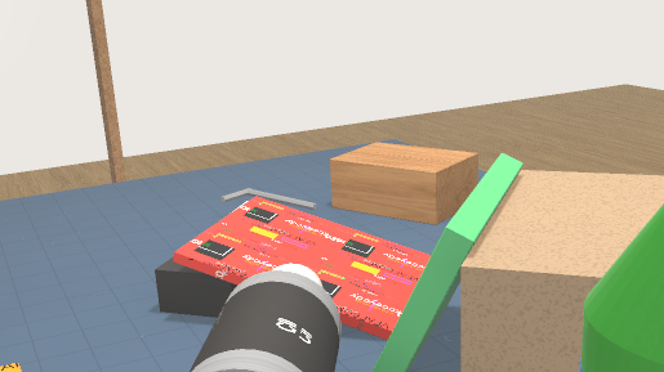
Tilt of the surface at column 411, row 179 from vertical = 0°
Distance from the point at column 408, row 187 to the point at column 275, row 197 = 12.0 cm
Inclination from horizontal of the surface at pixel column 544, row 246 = 0°
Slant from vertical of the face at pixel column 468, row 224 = 64°
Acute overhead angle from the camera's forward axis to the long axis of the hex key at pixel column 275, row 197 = 46°
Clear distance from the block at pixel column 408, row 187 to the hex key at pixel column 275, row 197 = 1.2 cm
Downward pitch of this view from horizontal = 15°
